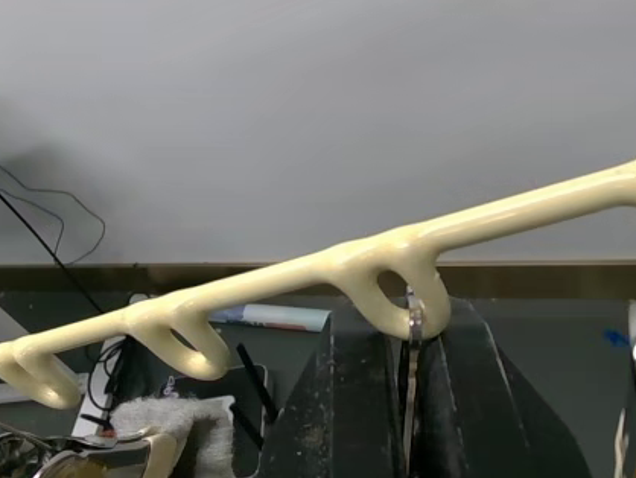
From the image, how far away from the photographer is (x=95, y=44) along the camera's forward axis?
0.894m

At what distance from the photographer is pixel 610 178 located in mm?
70

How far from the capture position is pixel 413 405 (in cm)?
7.5

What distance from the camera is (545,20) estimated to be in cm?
69.3

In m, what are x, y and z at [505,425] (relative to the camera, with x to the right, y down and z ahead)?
(0.021, 0.020, 0.064)

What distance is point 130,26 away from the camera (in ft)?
2.809

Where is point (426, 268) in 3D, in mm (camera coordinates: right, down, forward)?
(14, 4, 77)

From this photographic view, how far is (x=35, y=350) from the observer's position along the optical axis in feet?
0.344

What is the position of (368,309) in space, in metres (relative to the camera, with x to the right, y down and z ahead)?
(0.007, 0.009, 0.078)

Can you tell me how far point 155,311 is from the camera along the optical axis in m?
0.093

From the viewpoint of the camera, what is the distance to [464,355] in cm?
7.2

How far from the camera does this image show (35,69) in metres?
0.960
